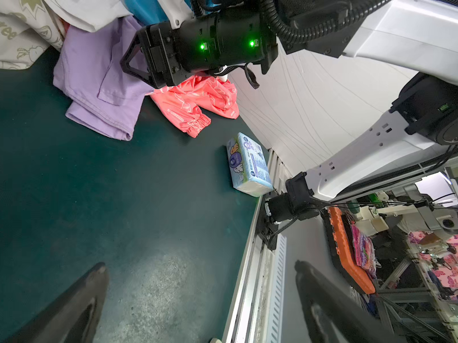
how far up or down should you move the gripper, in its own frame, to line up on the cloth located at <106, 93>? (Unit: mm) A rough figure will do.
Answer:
Up: 49 mm
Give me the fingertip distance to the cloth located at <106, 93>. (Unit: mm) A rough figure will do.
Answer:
Approximately 298 mm
